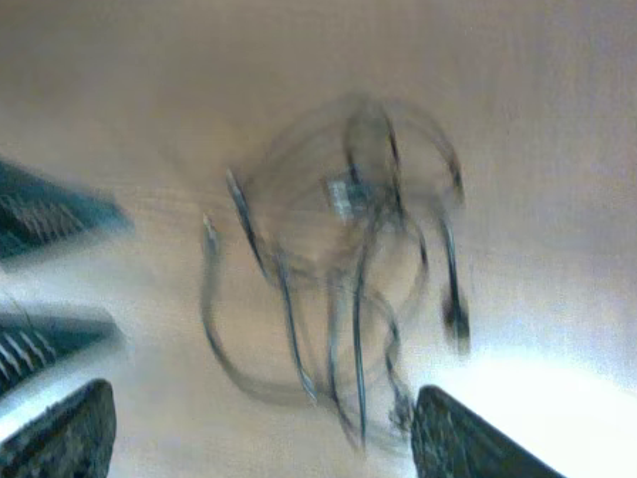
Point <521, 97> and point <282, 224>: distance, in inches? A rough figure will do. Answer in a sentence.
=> Measured point to point, point <521, 97> and point <282, 224> are 8 inches apart.
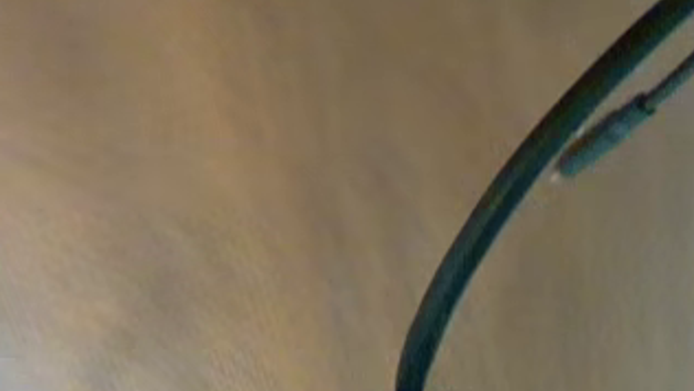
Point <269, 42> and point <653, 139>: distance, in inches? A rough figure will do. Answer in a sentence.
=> Measured point to point, point <269, 42> and point <653, 139> are 6 inches apart.
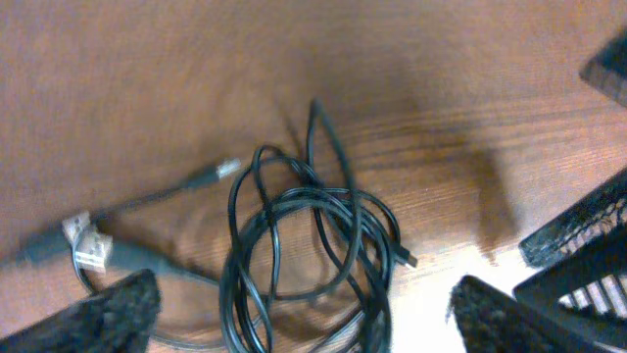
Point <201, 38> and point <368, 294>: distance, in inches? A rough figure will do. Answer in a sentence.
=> Measured point to point, point <201, 38> and point <368, 294> are 7 inches apart.
